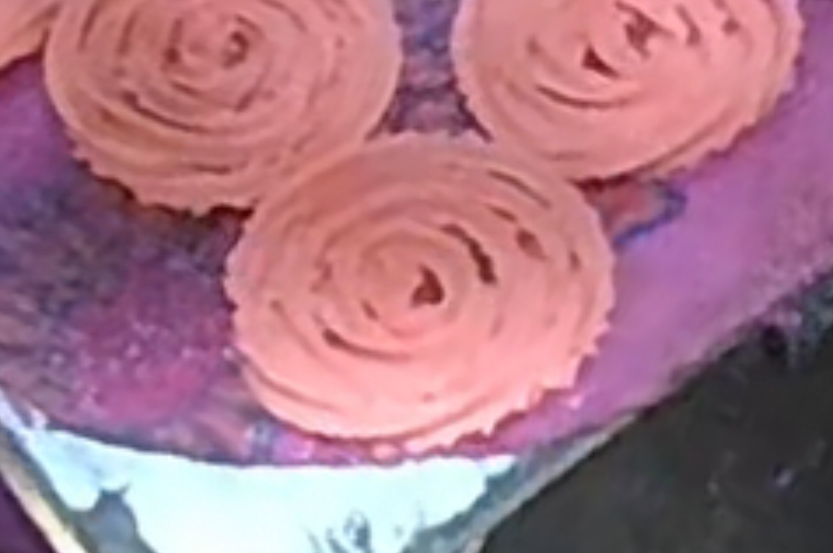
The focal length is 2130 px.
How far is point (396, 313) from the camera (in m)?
0.489
